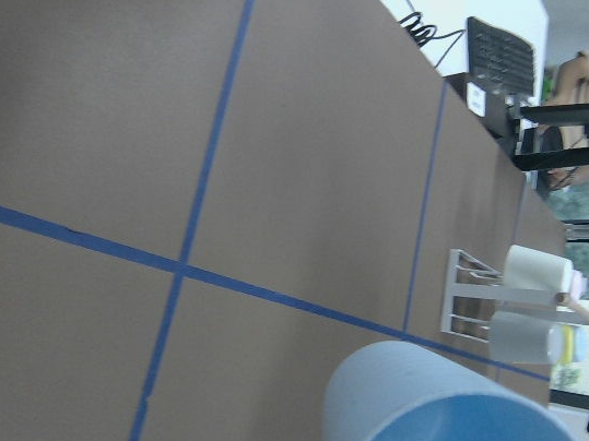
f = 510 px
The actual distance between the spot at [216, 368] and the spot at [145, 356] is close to 8 centimeters.
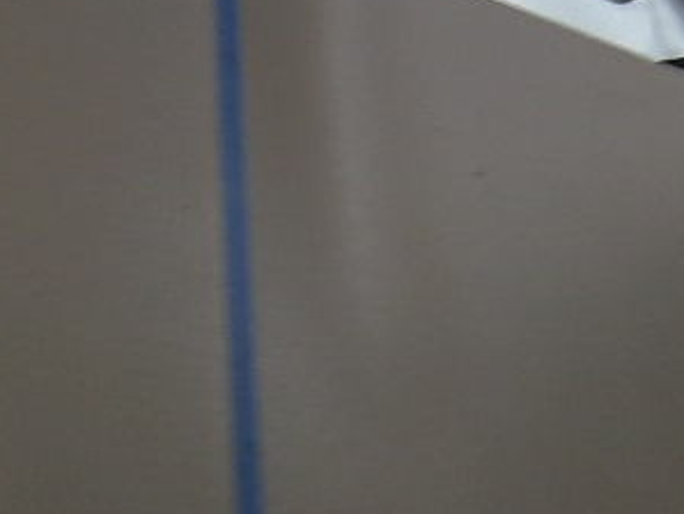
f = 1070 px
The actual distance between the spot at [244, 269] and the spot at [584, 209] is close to 19 centimeters.
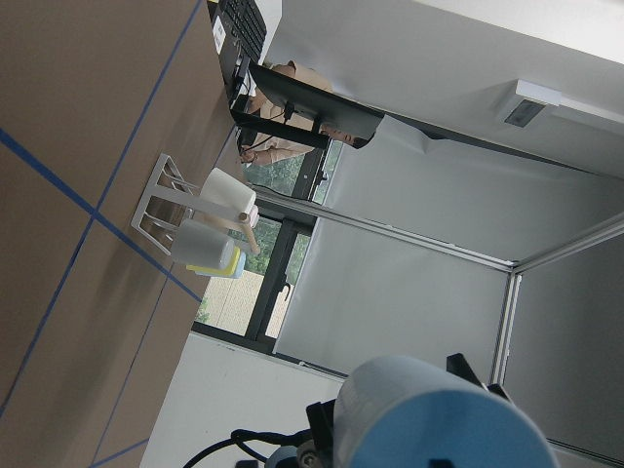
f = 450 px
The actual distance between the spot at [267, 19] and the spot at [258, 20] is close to 16 centimeters.
